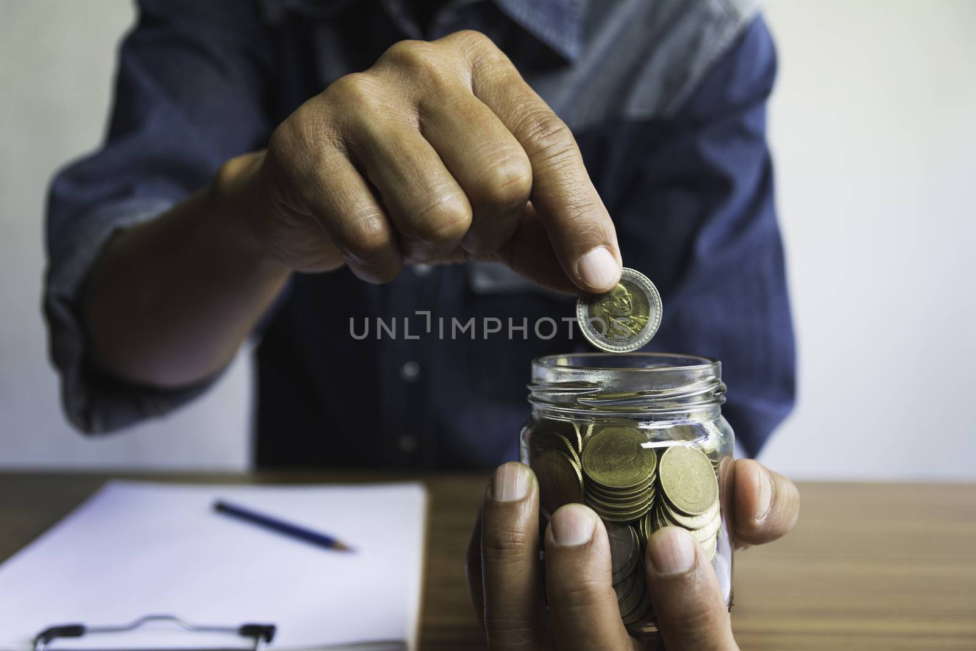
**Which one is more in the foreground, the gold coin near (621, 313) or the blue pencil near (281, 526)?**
the gold coin

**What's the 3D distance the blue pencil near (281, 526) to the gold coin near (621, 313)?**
roughly 23.8 cm

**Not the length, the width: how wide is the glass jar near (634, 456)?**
roughly 5.9 cm

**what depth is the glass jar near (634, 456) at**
roughly 29.5 cm

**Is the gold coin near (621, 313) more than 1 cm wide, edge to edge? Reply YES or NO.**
YES

